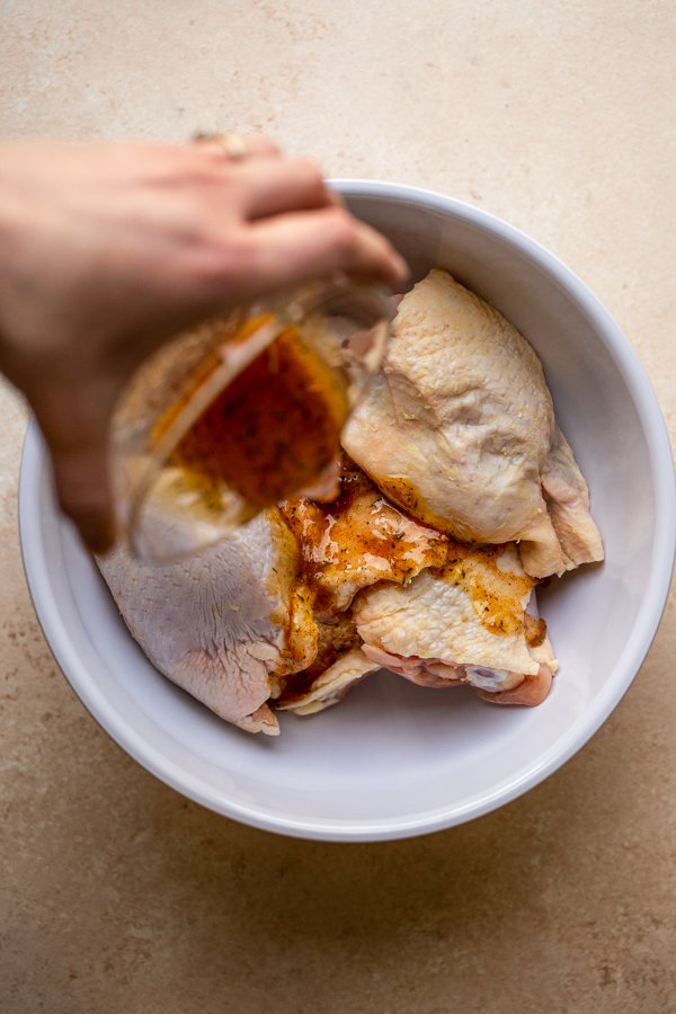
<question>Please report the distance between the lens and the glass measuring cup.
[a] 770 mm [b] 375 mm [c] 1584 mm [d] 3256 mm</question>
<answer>b</answer>
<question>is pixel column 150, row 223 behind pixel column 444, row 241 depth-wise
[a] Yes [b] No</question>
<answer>b</answer>
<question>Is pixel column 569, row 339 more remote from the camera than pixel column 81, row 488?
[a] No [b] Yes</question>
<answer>b</answer>
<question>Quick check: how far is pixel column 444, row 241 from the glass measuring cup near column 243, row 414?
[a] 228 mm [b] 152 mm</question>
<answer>b</answer>
